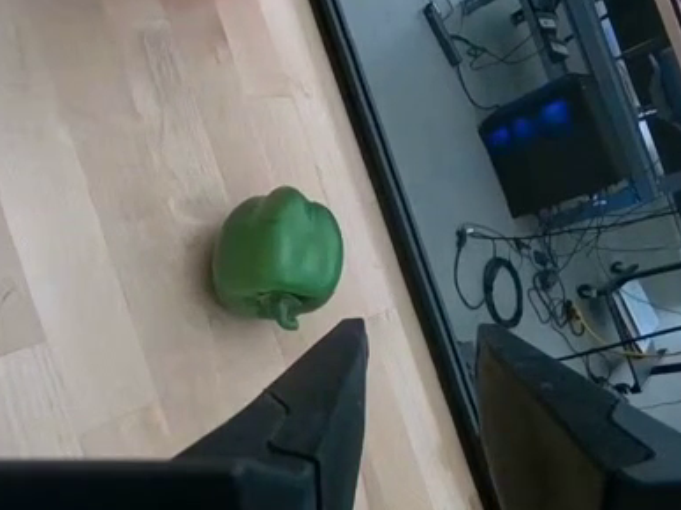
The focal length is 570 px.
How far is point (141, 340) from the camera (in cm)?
32.9
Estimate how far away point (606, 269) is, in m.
3.095
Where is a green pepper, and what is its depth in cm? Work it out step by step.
Location: (277, 254)
Endpoints: (260, 317), (299, 192)
Size in pixels = √((299 − 260)² + (317 − 192)²) = 131 px
Physical size ≈ 8.2 cm
Distance from the camera = focal length × physical size ÷ size in pixels = 570 × 8.2 ÷ 131 = 35.7 cm
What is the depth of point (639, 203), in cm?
243.2
